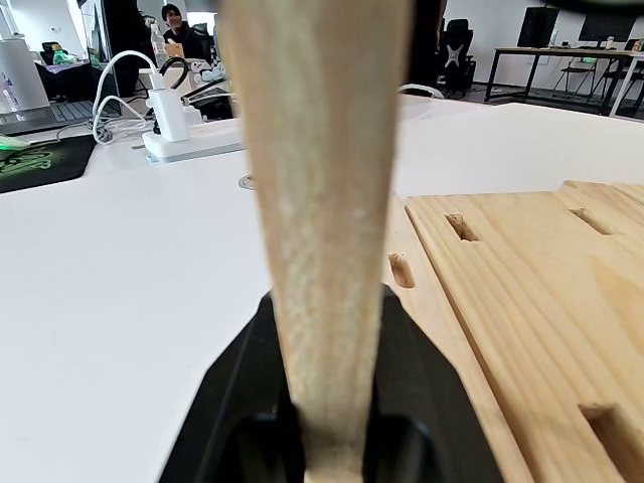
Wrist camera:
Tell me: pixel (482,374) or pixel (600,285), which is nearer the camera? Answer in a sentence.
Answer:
Between pixel (482,374) and pixel (600,285), the one that comes first in depth is pixel (482,374).
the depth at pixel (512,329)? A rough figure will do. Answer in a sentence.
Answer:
Seen from the camera, pixel (512,329) lies at a depth of 5 inches.
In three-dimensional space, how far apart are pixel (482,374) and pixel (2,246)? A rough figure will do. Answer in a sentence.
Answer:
A string stretched from pixel (482,374) to pixel (2,246) would measure 14 inches.
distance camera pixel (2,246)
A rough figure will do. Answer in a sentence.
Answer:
The camera is separated from pixel (2,246) by 10 inches.
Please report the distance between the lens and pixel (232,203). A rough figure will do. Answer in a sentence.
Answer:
From the lens, pixel (232,203) is about 12 inches away.
